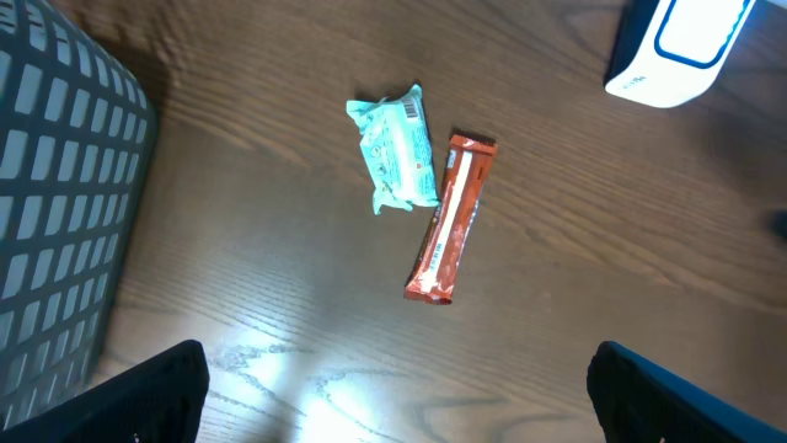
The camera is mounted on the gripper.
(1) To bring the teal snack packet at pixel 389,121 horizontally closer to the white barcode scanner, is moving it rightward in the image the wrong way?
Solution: no
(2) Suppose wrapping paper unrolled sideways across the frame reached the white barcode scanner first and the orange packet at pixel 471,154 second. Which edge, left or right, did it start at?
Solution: right
